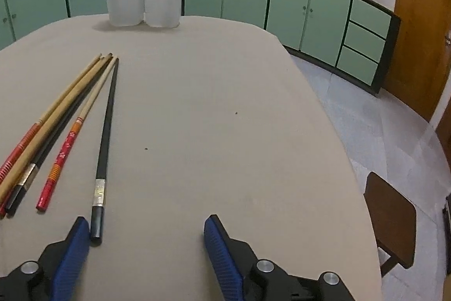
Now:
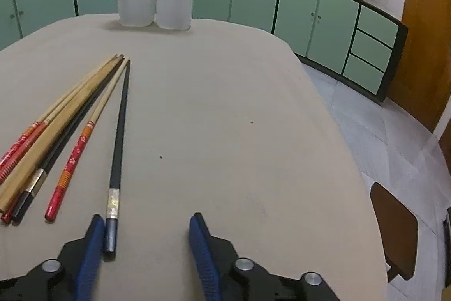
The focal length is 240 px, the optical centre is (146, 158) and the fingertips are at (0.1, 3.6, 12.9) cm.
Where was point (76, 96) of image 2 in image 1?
[66, 96]
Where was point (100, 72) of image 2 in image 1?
[88, 72]
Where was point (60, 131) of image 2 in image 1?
[51, 128]
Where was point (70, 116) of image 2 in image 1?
[60, 114]
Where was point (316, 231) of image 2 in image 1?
[309, 225]
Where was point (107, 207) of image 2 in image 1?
[94, 196]
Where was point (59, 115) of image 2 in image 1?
[51, 116]
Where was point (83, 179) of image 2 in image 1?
[73, 172]
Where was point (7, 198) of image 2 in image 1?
[1, 192]
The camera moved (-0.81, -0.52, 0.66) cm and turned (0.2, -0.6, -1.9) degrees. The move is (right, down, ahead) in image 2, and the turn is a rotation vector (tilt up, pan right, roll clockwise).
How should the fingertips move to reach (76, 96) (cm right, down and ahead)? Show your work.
Match in image 1: (66, 96)
Lens distortion: small
Without the rotation = (66, 96) rotated by (-0.2, 0.6, 1.9) degrees = (71, 95)
Shift in x = 71 - 76 = -5 px, too small to triangulate
Estimated depth ≈ 21.3 cm
Right of the camera ≈ -6.6 cm
Down from the camera ≈ -5.8 cm
From the fingertips = (right, down, depth) - fingertips = (-6.6, -5.8, 21.3) - (0.1, 3.6, 12.9) = (-6.7, -9.4, 8.4) cm
Between the fingers? no
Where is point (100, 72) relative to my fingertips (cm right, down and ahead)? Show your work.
Match in image 1: (88, 72)
Lens distortion: small
Without the rotation = (88, 72) rotated by (-0.2, 0.6, 1.9) degrees = (94, 71)
Shift in x = 94 - 100 = -6 px, too small to triangulate
Estimated depth ≈ 25.3 cm
Right of the camera ≈ -5.2 cm
Down from the camera ≈ -9.6 cm
From the fingertips = (right, down, depth) - fingertips = (-5.2, -9.6, 25.3) - (0.1, 3.6, 12.9) = (-5.3, -13.2, 12.4) cm
Between the fingers? no
